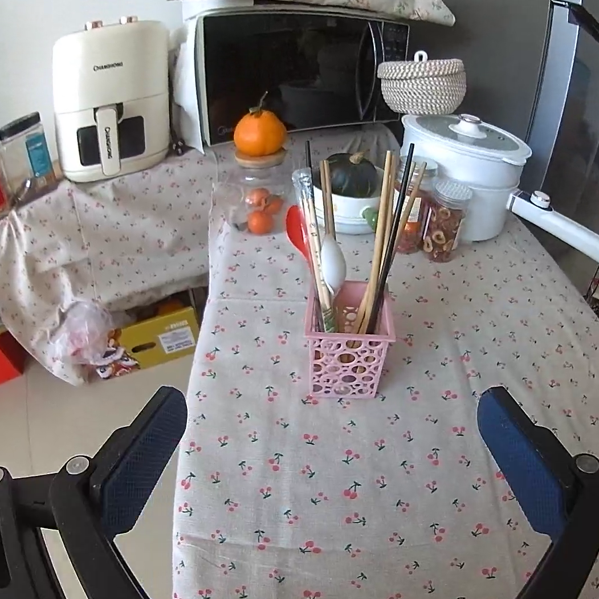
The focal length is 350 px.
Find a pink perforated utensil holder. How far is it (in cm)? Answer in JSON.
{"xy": [346, 363], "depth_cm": 31.5}
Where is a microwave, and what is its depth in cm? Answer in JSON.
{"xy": [314, 60], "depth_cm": 56.5}
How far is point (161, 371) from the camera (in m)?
0.703
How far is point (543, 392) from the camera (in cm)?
35.7
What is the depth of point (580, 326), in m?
0.443
